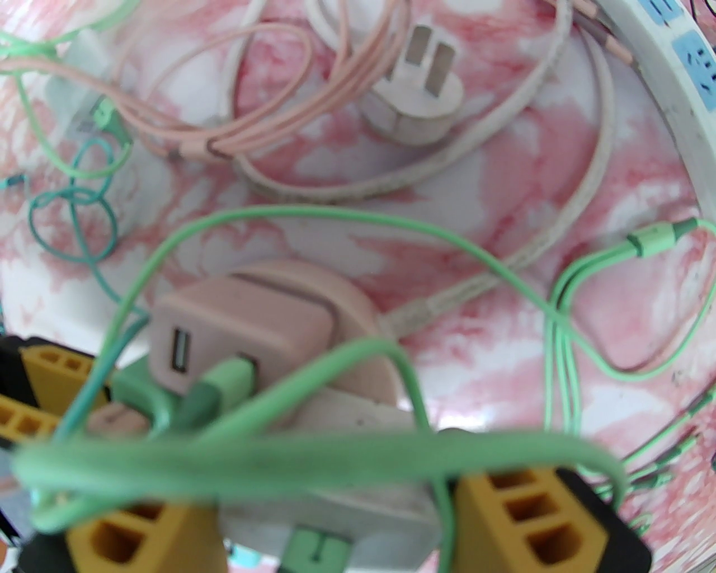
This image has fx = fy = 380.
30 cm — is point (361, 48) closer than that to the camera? yep
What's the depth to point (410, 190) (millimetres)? approx. 138 mm
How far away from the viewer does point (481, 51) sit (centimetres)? approx. 12.2 cm
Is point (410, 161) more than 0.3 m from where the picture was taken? nope
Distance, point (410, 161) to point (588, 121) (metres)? approx. 0.081 m
